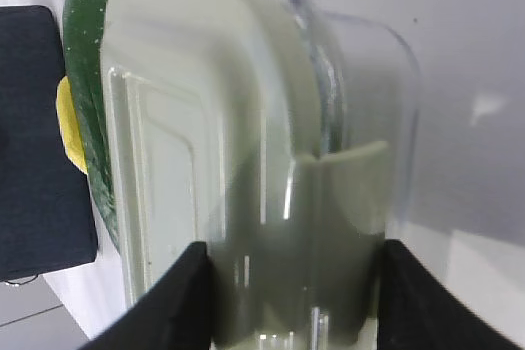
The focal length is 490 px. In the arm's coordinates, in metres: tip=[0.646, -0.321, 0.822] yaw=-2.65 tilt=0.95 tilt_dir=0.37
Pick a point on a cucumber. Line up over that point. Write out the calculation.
Cucumber: pixel (86, 1)
Going straight down, the gripper lands at: (401, 232)
Offset right in the picture ≈ -0.191 m
Offset up in the picture ≈ 0.064 m
Picture right, in the arm's axes = (cos(yaw), sin(yaw)) = (cos(-2.65), sin(-2.65)) = (-0.882, -0.472)
Picture up, in the arm's axes = (-sin(yaw), cos(yaw)) = (0.472, -0.882)
Move = offset right × picture right + offset up × picture up = -0.191 × (-0.882, -0.472) + 0.064 × (0.472, -0.882) = (0.199, 0.034) m
Goal = tip + move = (0.646, -0.321) + (0.199, 0.034) = (0.845, -0.287) m
Distance to move = √(0.199² + 0.034²) = 0.202 m
Lined up to begin with (within 0.02 m)? 0.202 ≥ 0.02, so no
